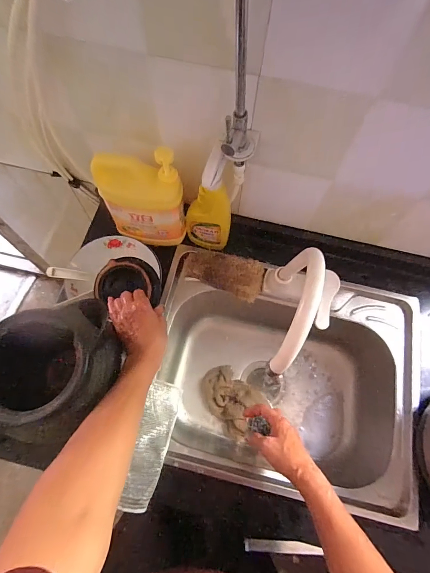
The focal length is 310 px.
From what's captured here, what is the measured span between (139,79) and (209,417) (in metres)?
0.68

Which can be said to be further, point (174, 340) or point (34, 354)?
point (174, 340)

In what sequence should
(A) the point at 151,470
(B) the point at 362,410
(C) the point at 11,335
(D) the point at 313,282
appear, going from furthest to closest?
(B) the point at 362,410
(A) the point at 151,470
(C) the point at 11,335
(D) the point at 313,282

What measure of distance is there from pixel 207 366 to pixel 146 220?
38.1 cm

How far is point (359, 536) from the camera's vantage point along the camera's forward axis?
0.36 meters

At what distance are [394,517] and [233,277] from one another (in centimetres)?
50.0

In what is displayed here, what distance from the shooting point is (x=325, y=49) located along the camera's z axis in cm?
45.0

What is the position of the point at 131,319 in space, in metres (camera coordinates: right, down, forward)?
(-0.129, 0.052, 0.481)

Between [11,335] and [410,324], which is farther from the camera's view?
[410,324]

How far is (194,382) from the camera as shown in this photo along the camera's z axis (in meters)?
0.75

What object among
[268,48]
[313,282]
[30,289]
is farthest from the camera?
[30,289]

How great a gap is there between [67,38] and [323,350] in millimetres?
775

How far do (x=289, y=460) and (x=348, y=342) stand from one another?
1.271ft

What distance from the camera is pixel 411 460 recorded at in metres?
0.55

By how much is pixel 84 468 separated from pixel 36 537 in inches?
2.48

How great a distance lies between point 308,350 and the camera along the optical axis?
2.603 feet

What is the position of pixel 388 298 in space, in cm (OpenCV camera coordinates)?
(36.0, 2.6, 64.7)

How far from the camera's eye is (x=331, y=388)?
2.525 feet

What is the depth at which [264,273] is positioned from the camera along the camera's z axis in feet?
2.12

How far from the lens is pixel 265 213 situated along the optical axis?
2.118 ft

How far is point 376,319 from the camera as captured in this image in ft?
2.18

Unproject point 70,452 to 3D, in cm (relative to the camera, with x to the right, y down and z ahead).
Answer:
(-15.4, 17.7, 33.0)

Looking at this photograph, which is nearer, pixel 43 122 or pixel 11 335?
pixel 11 335
